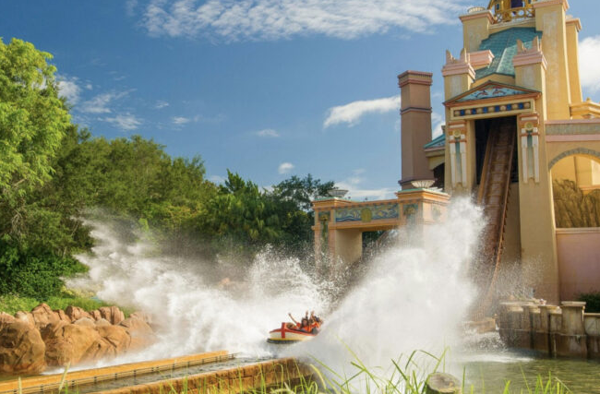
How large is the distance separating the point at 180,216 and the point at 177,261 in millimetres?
3452

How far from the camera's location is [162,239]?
105ft

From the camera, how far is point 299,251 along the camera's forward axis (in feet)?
98.4

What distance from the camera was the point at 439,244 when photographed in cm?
2247

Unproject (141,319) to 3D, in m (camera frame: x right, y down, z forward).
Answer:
(-4.94, 3.83, 19.17)

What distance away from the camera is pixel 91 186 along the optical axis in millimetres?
28363

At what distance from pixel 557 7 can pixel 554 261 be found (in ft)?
45.7

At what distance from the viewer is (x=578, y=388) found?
1106 centimetres

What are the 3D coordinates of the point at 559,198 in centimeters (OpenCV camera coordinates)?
(1114, 10, 2812)

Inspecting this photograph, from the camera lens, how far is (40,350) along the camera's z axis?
42.8ft

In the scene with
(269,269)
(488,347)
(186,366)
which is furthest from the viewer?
(269,269)

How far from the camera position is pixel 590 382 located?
11810 mm

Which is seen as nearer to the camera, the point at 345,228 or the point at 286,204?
the point at 345,228

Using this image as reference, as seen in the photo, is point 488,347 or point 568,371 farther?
point 488,347

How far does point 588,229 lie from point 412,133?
9863 millimetres

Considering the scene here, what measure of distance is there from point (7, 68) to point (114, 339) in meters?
11.8

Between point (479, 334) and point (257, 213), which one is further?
point (257, 213)

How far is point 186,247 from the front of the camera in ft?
107

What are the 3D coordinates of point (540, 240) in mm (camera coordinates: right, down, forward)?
(8946, 1642, 24312)

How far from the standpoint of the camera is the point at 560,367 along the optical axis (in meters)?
13.7

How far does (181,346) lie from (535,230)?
47.5ft

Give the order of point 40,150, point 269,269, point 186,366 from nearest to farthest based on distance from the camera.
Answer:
point 186,366 → point 40,150 → point 269,269

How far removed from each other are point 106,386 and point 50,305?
47.9ft
